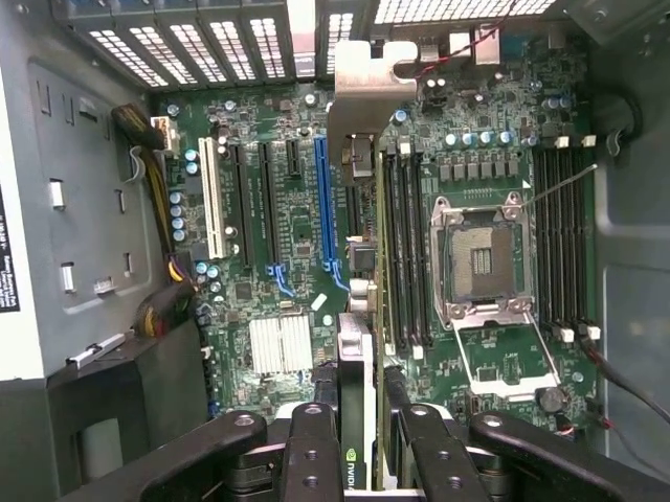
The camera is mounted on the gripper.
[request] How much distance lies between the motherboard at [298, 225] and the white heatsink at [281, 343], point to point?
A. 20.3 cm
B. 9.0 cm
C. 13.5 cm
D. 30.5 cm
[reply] B.
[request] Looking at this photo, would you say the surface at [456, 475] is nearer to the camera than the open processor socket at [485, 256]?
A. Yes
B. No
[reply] A.
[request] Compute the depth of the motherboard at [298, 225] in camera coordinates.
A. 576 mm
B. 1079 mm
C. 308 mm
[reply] C.
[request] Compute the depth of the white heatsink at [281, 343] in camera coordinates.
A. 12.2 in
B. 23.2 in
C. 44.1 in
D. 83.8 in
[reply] A.
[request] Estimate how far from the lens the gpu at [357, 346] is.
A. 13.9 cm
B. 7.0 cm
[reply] A.
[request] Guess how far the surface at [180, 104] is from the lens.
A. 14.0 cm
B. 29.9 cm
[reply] B.
